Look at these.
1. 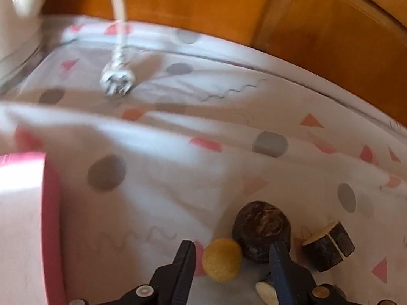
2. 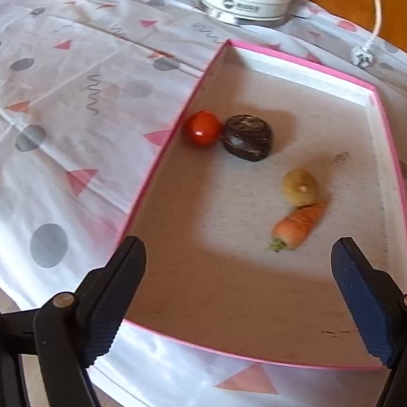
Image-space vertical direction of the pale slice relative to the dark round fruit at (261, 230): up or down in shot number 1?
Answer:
down
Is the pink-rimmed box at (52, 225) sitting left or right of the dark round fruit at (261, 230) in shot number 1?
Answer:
left
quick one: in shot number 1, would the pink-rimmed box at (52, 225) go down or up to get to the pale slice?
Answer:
down
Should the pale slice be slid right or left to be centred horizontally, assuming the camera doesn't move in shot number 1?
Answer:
left
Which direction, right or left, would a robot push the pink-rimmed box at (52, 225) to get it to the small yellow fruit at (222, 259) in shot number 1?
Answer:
right
